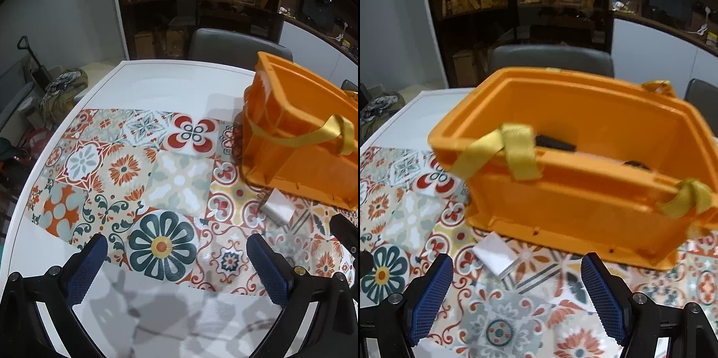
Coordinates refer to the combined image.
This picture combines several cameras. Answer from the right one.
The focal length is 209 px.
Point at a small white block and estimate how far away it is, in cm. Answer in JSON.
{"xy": [495, 257], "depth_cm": 22.8}
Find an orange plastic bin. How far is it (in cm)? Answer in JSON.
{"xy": [581, 199], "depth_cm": 16.1}
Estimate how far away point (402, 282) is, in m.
0.234
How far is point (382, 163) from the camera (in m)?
0.388
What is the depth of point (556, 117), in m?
0.290
